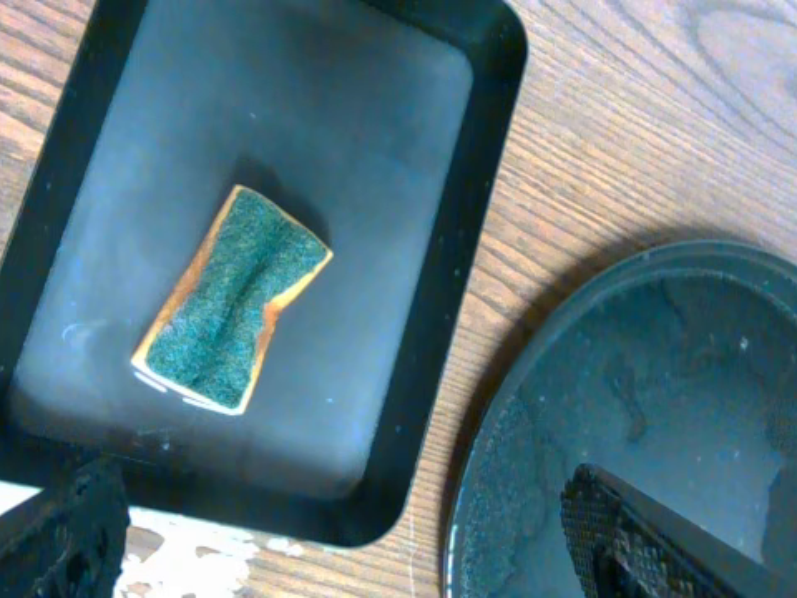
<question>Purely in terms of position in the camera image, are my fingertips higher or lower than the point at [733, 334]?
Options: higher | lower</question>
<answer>lower</answer>
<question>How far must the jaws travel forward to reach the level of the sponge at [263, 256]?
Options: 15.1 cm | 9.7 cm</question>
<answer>15.1 cm</answer>
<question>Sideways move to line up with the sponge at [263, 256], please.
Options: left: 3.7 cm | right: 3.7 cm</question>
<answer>left: 3.7 cm</answer>
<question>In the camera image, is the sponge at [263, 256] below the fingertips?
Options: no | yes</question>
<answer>no</answer>
